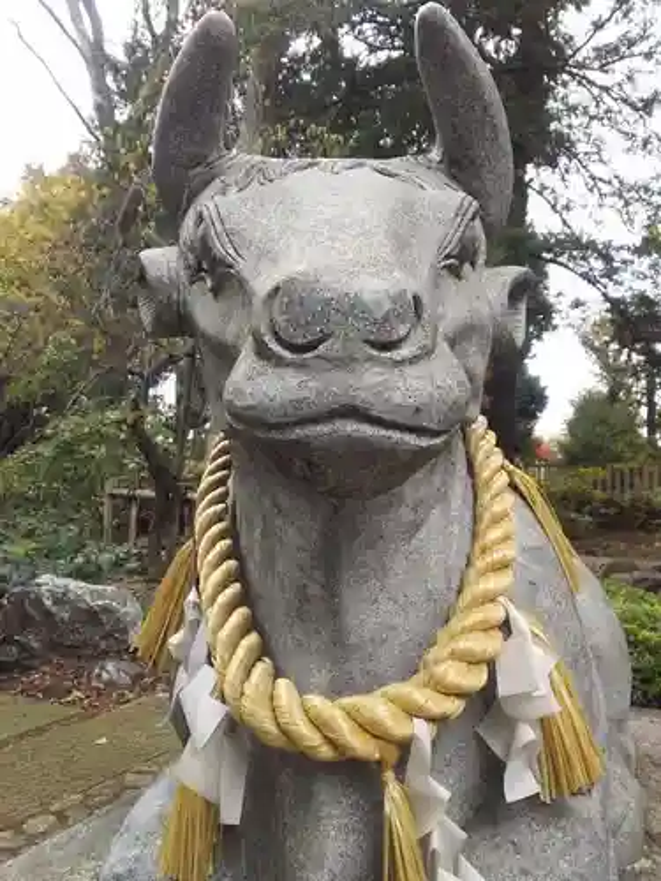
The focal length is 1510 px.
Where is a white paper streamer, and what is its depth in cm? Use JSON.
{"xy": [207, 723], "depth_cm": 205.8}
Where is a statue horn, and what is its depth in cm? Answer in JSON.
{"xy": [194, 108], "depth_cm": 210.0}
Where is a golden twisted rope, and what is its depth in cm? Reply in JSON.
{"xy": [386, 703], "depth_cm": 196.5}
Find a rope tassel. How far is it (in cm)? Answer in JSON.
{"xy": [568, 744], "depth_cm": 210.0}
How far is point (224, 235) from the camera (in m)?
1.989
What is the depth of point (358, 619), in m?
2.006
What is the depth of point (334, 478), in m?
1.818
